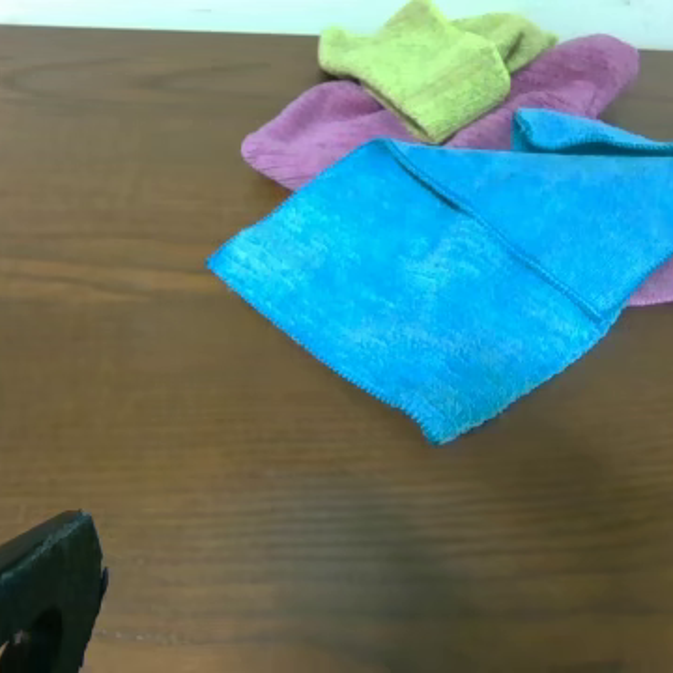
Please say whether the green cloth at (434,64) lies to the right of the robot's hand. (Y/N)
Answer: Y
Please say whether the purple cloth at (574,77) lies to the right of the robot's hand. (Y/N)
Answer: Y
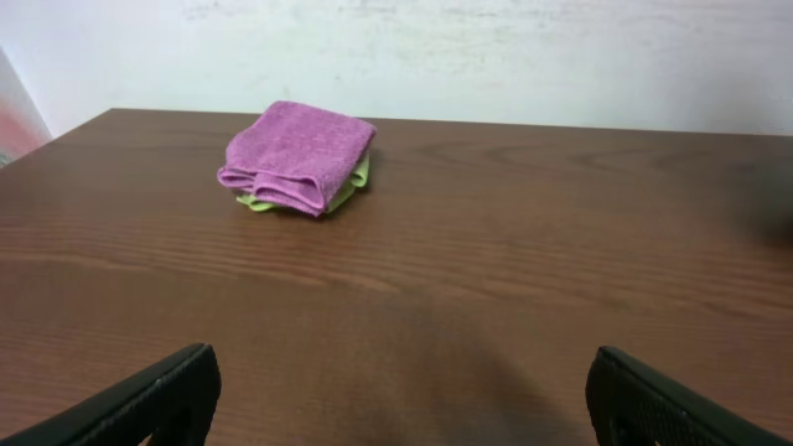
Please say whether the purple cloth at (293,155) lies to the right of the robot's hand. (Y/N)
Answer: N
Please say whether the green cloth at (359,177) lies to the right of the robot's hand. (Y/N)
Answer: N
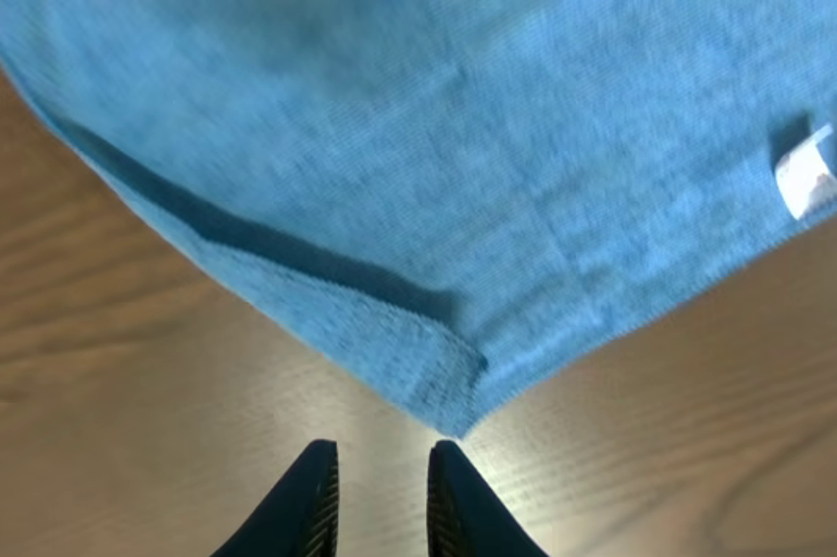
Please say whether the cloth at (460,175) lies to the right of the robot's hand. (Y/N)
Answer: Y
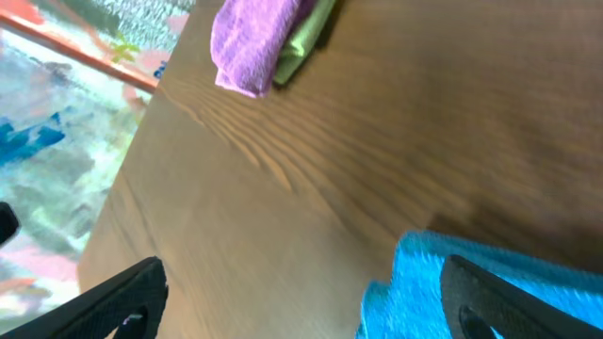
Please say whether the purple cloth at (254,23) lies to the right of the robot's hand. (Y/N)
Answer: N
